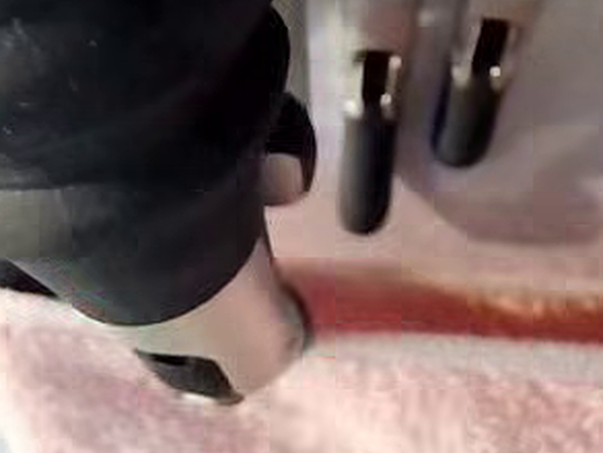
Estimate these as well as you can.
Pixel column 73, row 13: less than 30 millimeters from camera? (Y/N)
N
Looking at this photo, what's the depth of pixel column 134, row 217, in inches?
Estimated at 3 inches.
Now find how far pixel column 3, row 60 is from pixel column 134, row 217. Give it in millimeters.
I get 20 millimeters.
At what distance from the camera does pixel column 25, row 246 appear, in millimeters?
69 millimeters, roughly.
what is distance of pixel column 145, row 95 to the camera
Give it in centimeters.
Its depth is about 6 centimeters.
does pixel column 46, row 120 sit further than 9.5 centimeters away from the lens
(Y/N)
N
